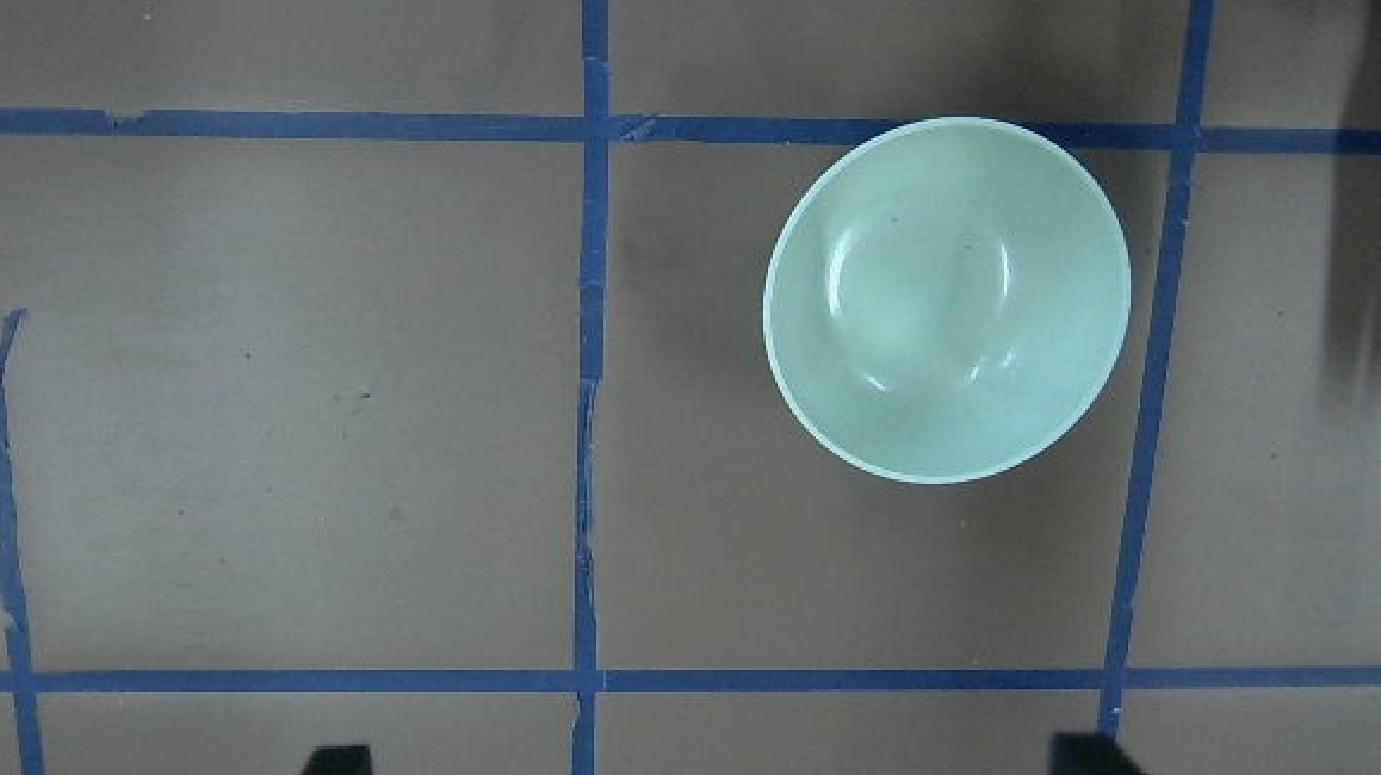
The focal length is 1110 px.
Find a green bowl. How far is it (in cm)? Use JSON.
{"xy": [950, 299], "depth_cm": 45.2}
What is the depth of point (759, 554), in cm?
48.2
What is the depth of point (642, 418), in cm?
46.7
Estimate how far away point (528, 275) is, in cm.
45.1
